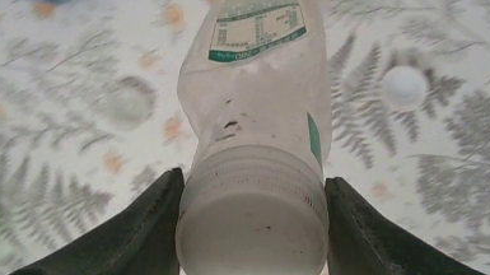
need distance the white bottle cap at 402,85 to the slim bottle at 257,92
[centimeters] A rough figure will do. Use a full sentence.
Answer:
The distance of the white bottle cap at 402,85 from the slim bottle at 257,92 is about 21 centimeters.
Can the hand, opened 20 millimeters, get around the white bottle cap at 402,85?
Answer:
No
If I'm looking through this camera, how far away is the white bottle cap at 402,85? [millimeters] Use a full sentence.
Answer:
The white bottle cap at 402,85 is at a depth of 348 millimeters.
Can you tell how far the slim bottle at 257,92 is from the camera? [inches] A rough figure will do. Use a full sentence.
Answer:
Along the camera's viewing axis, the slim bottle at 257,92 is 7 inches out.
